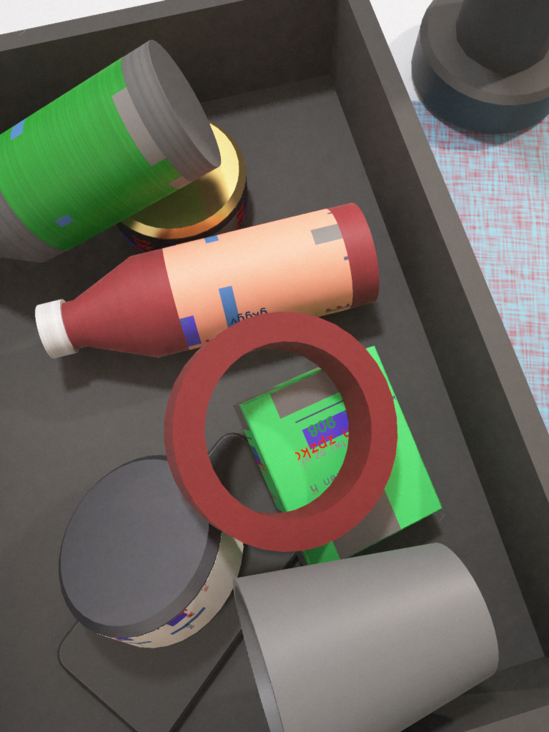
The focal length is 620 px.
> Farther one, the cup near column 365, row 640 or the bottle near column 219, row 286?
The bottle.
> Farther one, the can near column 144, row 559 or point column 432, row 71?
Point column 432, row 71.
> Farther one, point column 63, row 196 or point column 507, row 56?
Point column 507, row 56.
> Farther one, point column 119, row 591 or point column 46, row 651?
Point column 46, row 651.
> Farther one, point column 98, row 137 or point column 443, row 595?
Point column 98, row 137.
